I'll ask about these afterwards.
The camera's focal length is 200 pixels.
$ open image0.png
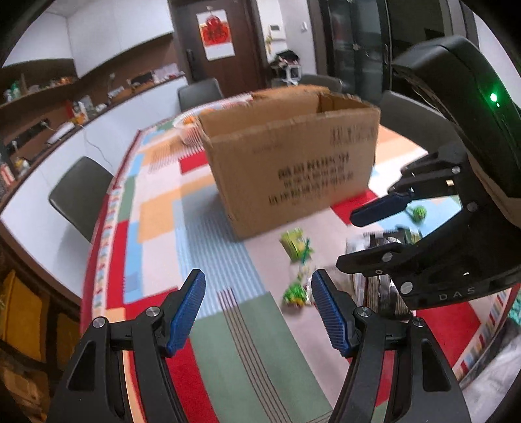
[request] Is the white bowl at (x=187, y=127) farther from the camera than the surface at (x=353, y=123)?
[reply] Yes
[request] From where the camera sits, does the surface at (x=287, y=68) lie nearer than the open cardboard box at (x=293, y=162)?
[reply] No
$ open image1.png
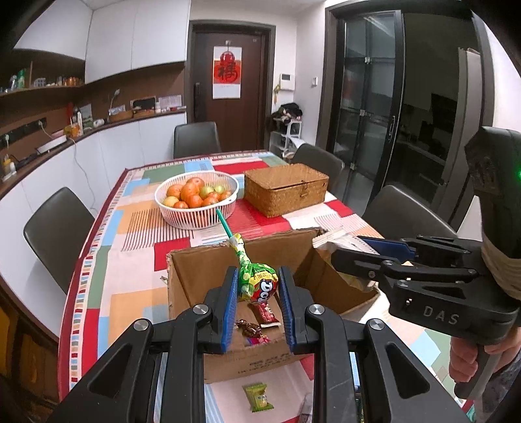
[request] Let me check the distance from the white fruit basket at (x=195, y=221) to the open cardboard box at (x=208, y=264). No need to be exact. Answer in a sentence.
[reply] I get 261 mm.
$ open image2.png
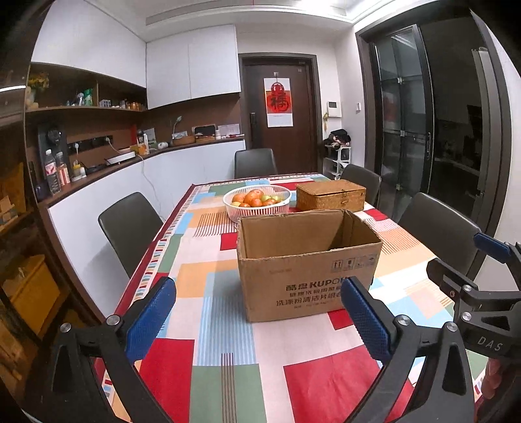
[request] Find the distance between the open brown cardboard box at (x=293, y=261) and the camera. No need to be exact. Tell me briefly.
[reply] Approximately 273 mm.
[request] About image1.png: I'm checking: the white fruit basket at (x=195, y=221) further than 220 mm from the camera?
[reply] Yes
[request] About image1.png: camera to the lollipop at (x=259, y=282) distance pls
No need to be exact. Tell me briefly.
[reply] 106 mm, roughly.
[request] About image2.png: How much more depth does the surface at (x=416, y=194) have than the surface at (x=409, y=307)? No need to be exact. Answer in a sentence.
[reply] It's 312 mm farther away.
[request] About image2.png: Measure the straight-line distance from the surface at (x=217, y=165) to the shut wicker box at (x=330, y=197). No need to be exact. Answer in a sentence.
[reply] It's about 1609 mm.
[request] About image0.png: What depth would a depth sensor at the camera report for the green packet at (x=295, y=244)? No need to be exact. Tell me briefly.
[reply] Close to 250 mm.
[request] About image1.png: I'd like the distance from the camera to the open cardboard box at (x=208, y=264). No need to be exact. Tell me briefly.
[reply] Around 270 mm.
